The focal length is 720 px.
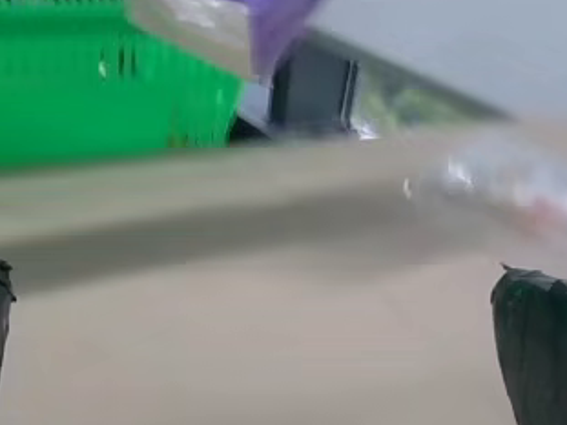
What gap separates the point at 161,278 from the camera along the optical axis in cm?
41.9

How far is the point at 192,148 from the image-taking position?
0.593 meters

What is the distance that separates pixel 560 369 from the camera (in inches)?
3.45

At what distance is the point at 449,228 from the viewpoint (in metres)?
0.507

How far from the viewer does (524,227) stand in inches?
20.33

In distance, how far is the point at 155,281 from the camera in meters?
0.416

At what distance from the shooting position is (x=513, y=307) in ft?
0.328
